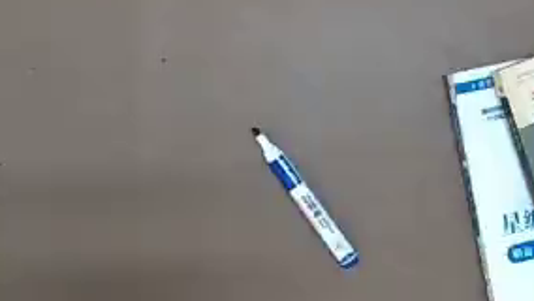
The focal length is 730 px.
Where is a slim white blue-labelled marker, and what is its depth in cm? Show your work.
Location: (311, 204)
Opposite edges: (253, 128), (354, 266)
Apparent size = √((354 - 253)² + (266 - 128)²) = 171 px
Actual size ≈ 13.8 cm
Distance from the camera = focal length × actual size / apparent size = 730 × 13.8 / 171 = 58.9 cm
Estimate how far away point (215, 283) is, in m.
0.592
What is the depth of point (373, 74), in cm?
59.6
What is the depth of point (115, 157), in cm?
58.3
